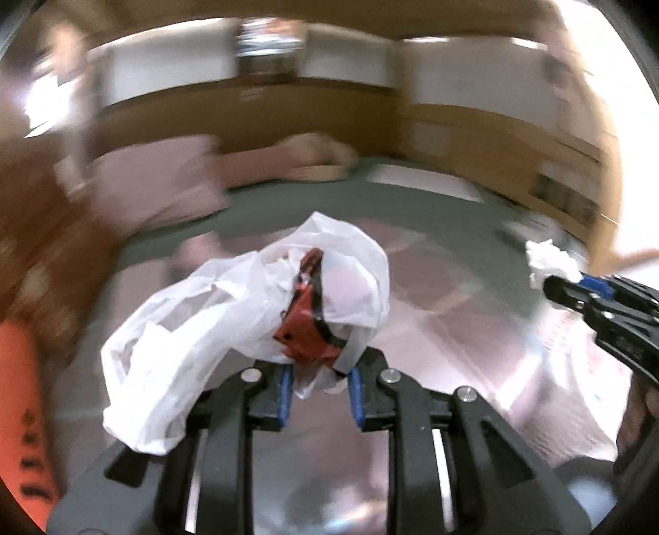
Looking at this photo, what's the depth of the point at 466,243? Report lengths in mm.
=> roughly 634 millimeters
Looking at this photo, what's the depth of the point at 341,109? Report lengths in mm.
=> roughly 1354 millimeters
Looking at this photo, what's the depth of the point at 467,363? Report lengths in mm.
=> roughly 322 millimeters
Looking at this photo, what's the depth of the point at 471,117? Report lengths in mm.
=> roughly 1063 millimeters
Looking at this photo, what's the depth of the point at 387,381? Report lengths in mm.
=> roughly 75 millimeters
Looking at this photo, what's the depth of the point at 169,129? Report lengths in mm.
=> roughly 976 millimeters
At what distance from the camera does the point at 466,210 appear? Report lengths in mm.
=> roughly 861 millimeters
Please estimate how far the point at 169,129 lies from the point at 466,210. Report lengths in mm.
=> roughly 1420 millimeters
